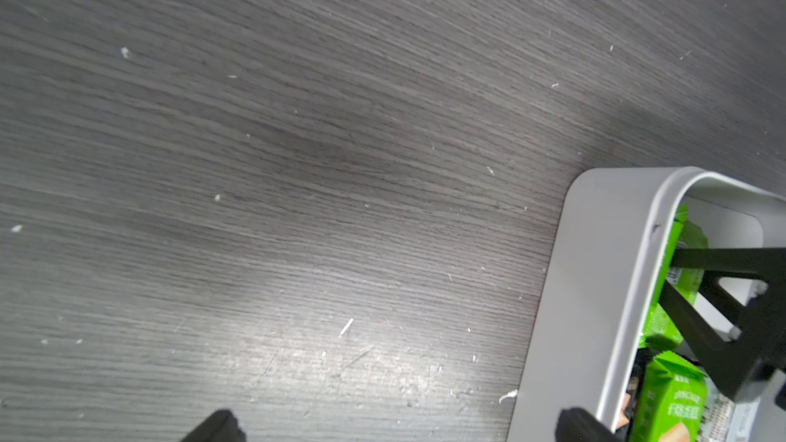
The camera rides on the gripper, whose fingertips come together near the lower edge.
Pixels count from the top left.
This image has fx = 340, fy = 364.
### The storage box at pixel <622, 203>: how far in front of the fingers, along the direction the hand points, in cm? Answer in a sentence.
I'd say 8.9 cm.

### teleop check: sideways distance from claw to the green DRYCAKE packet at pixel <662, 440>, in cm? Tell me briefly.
16.2 cm to the right.

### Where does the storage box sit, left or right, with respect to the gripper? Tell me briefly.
Right!

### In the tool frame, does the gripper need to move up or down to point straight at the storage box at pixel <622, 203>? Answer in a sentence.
In gripper coordinates, pointing straight at the storage box at pixel <622, 203> requires the gripper to move up.

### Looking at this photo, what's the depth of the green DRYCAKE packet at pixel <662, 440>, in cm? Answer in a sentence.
The camera is 19.9 cm from the green DRYCAKE packet at pixel <662, 440>.

